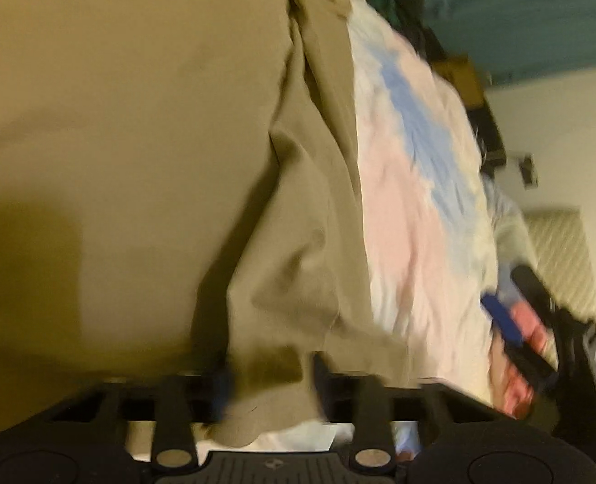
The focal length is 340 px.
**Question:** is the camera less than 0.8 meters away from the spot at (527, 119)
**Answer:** no

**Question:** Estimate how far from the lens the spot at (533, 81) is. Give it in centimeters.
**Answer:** 158.1 centimeters

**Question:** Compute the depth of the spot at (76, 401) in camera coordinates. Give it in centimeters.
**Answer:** 7.1 centimeters

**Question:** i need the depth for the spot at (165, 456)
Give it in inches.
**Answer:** 2.2 inches

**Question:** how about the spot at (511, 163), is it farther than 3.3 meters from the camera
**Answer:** no

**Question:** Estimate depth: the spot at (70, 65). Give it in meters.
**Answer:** 0.106 meters

